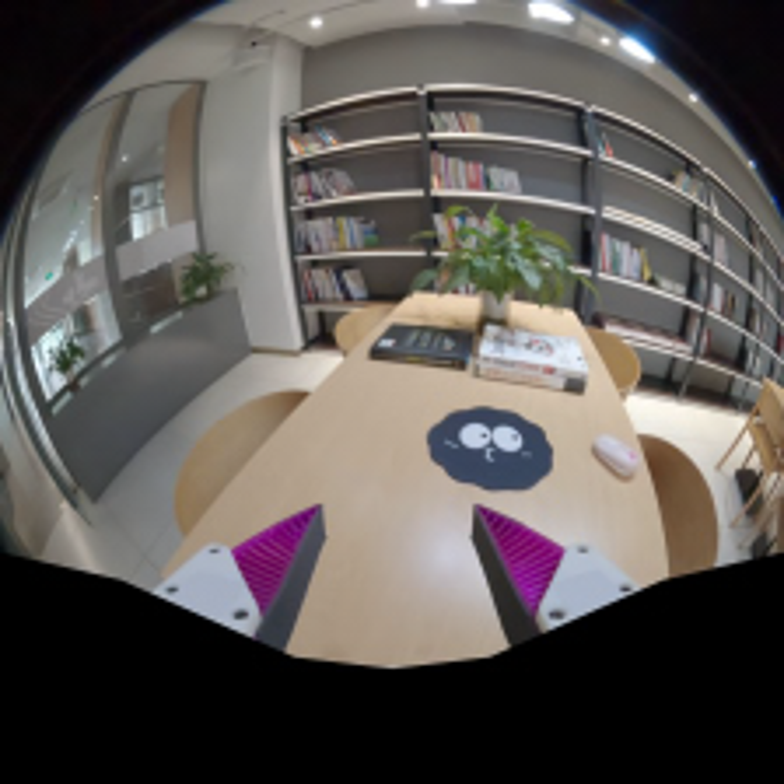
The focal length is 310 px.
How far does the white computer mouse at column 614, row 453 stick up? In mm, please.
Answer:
37 millimeters
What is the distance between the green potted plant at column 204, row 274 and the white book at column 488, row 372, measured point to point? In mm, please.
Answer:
2542 millimeters
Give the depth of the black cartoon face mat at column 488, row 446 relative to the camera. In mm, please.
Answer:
492 millimeters
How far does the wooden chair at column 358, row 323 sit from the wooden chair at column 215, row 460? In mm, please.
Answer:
743 millimeters
